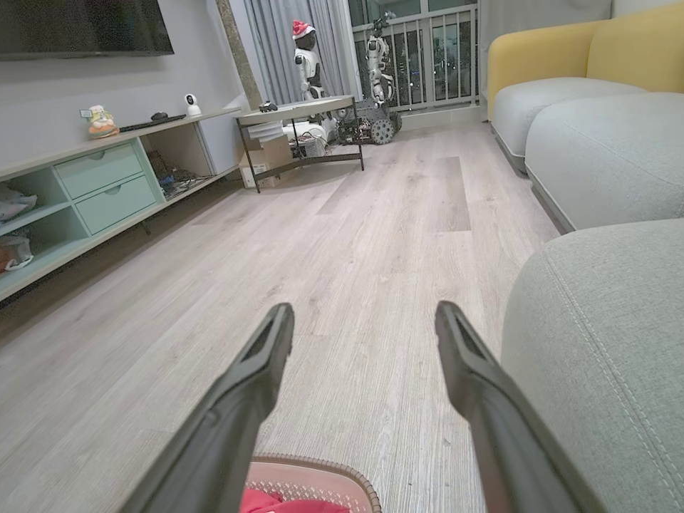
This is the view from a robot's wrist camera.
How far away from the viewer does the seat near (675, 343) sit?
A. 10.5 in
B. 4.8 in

A. 10.5 in

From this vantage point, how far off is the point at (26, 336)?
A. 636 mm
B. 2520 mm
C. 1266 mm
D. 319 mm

C. 1266 mm

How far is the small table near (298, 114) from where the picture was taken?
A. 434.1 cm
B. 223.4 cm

B. 223.4 cm

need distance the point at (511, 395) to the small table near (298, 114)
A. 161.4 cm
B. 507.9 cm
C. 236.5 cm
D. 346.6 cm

C. 236.5 cm

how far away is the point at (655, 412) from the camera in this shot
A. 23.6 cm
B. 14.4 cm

A. 23.6 cm

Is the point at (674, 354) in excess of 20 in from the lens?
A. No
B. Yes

A. No

